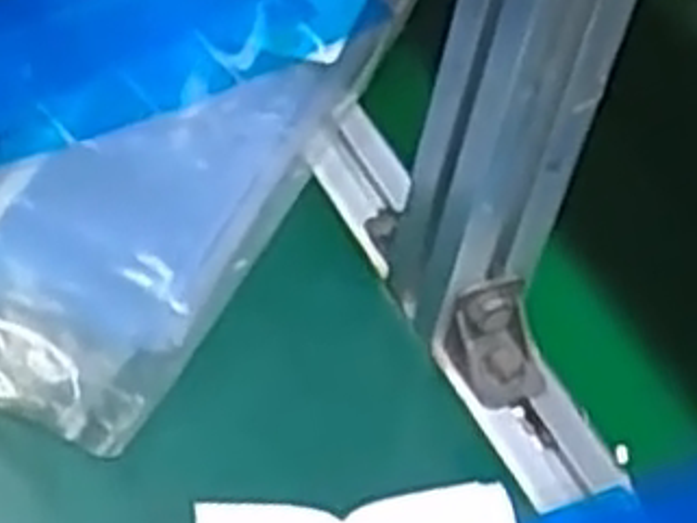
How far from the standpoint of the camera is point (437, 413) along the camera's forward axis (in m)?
0.564

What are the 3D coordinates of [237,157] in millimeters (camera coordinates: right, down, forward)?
(-47, -44, 594)

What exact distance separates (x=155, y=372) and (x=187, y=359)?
0.015 meters

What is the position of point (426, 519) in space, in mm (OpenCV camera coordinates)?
(24, 80, 436)

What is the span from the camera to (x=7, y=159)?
0.593 m

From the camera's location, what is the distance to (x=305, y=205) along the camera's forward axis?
23.71 inches

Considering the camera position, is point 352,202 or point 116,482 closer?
point 116,482

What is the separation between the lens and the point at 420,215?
54.8 cm

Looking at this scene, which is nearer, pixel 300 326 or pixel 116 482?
pixel 116 482

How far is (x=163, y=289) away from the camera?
539 millimetres

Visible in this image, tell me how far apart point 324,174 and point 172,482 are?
6.75 inches

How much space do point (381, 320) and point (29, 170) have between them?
16.0 cm

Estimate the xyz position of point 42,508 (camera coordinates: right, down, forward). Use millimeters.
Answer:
(-108, 87, 480)

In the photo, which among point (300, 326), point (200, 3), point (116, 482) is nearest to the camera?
point (116, 482)

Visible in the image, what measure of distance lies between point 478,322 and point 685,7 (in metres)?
0.231

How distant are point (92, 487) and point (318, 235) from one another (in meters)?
0.160

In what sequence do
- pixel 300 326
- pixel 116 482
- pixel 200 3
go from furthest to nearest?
1. pixel 200 3
2. pixel 300 326
3. pixel 116 482

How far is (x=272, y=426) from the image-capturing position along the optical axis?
0.533m

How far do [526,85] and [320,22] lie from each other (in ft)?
0.685

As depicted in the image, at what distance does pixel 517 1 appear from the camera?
1.519ft

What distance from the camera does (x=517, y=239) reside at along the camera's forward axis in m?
0.531

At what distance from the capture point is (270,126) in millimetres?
614

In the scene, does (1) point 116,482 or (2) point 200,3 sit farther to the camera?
(2) point 200,3
